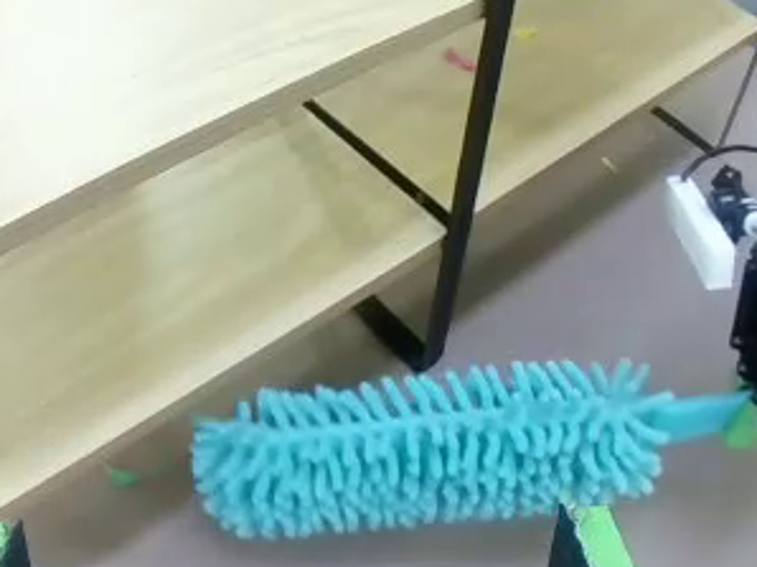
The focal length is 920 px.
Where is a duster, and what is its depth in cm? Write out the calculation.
Pixel: (428, 446)
Edges: (463, 372), (478, 521)
Size in the image = √((478 − 463)² + (521 − 372)²) = 150 px
Real size ≈ 9.0 cm
Depth = focal length × real size / size in the image = 920 × 9.0 / 150 = 55.2 cm
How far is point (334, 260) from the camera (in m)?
0.56
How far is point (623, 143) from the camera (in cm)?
85.4
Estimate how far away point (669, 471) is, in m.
0.64
